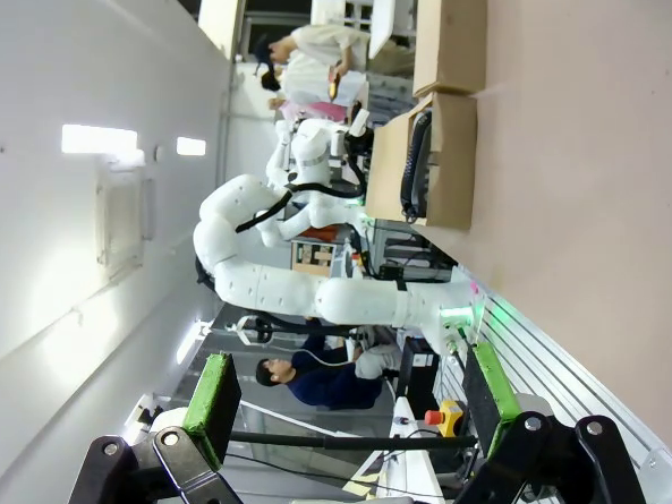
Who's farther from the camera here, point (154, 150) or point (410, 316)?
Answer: Point (154, 150) is farther.
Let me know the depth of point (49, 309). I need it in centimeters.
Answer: About 201 cm from the camera.
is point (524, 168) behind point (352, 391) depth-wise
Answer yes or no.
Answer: no
